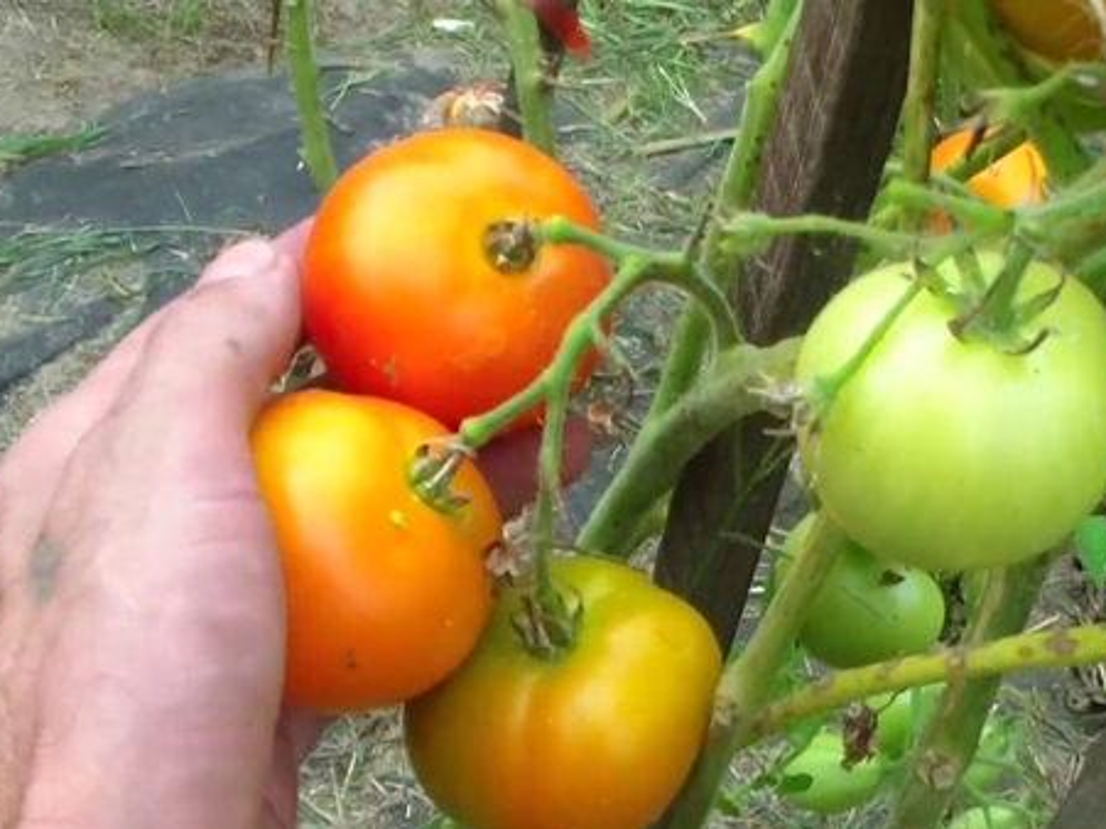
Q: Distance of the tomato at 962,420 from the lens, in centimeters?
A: Around 50.6 centimeters.
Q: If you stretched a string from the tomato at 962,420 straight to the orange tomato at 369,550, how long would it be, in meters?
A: 0.162 meters
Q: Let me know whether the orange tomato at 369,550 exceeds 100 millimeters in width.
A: Nope
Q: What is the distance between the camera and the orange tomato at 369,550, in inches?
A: That's 23.9 inches.
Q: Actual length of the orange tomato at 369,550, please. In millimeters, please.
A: Roughly 72 millimeters at its longest.
